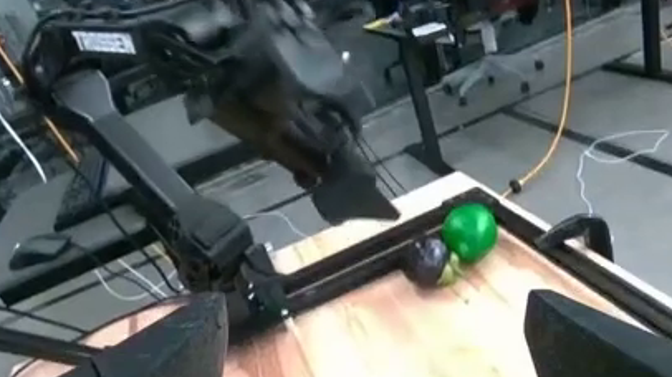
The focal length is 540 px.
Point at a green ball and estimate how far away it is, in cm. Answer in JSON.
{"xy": [467, 230], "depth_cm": 64.7}
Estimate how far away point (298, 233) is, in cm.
267.1
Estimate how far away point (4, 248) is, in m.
1.03
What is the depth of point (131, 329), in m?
0.78
